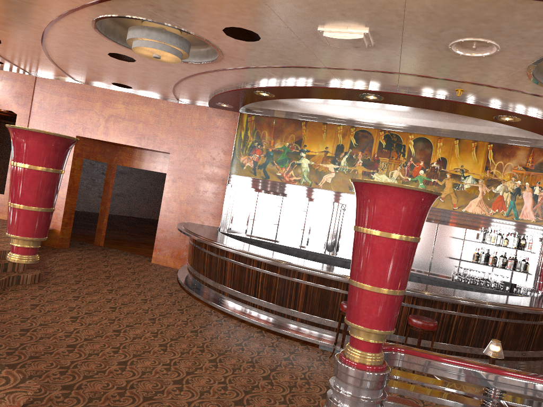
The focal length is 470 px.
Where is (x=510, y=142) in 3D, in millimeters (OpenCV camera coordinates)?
(4233, -1198, 8314)

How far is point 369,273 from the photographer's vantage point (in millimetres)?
1921

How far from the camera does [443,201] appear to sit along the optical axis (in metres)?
8.71

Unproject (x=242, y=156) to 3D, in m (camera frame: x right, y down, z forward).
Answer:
(-0.62, -1.15, 10.06)

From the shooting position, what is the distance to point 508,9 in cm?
357

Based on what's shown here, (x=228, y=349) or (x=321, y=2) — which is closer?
(x=321, y=2)

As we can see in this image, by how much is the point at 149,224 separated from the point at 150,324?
13094 mm

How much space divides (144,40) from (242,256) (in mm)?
3285

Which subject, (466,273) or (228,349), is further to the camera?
(466,273)

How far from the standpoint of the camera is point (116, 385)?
4169 mm

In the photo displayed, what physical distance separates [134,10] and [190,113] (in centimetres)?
512

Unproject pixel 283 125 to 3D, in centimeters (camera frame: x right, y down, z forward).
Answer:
(26, -175, 977)

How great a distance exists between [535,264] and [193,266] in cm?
610

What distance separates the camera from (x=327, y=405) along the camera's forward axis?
6.63 ft

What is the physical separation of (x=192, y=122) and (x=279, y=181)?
90.4 inches

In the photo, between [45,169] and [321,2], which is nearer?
[45,169]

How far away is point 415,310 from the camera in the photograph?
6172 millimetres

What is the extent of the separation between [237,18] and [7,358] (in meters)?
3.93

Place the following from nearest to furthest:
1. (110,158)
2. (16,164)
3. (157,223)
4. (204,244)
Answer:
(16,164) → (204,244) → (110,158) → (157,223)

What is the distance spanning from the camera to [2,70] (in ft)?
33.1

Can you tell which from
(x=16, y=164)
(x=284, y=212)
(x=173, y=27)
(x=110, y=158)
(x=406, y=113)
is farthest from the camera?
(x=110, y=158)

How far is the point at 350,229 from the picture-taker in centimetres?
946

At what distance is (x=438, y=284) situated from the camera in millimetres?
8470
